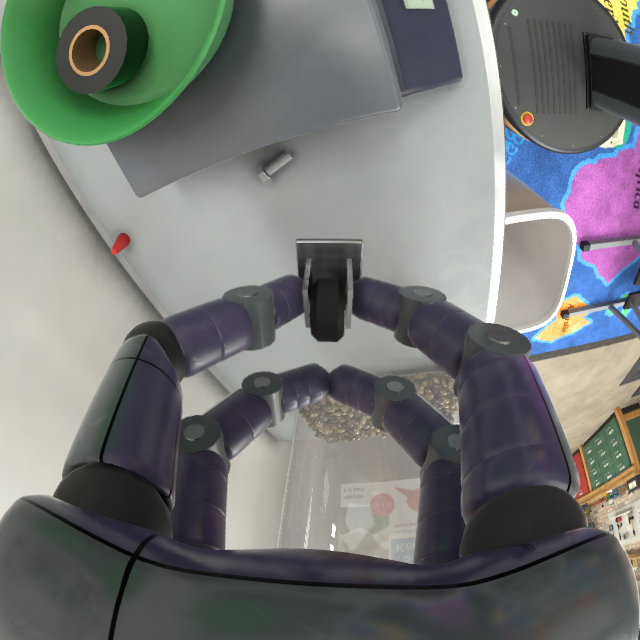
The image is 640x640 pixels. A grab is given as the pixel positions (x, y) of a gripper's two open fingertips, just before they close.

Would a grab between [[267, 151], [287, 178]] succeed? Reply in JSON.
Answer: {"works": true}

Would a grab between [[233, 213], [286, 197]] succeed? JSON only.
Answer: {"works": false, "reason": "misses"}

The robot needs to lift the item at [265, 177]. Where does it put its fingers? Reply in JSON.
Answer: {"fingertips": [[247, 173], [305, 155]]}

